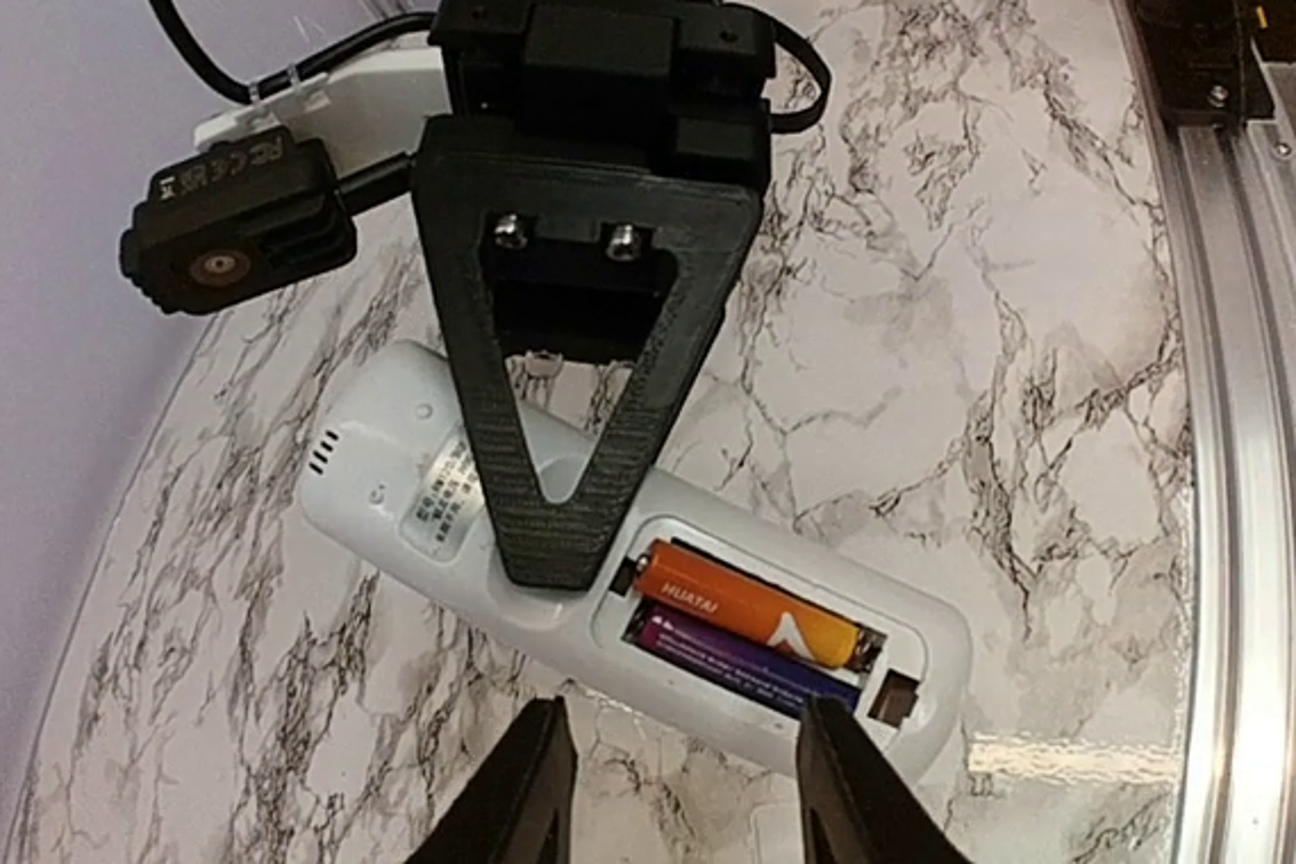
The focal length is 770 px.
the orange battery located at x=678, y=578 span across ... 1.0 centimeters
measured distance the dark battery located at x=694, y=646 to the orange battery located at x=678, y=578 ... 1.3 centimeters
